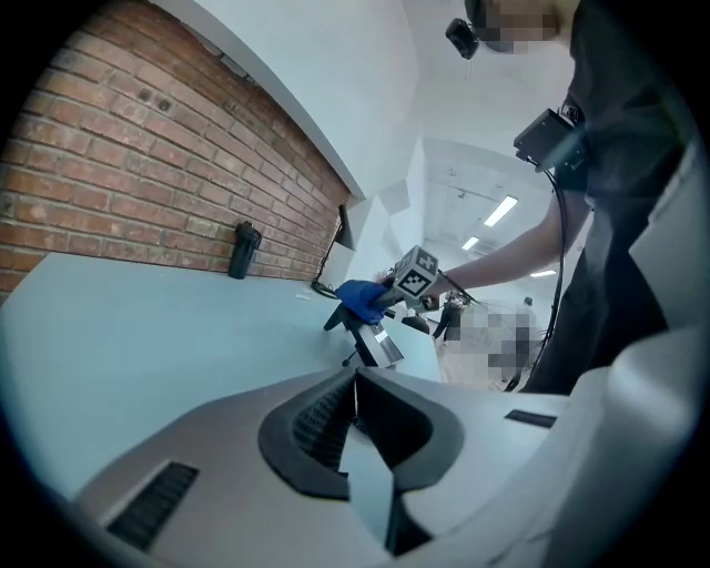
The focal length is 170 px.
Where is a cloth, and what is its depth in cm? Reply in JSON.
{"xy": [356, 294], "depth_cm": 42.6}
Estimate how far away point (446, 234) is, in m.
5.20
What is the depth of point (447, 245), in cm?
529.3
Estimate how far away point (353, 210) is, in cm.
111.9
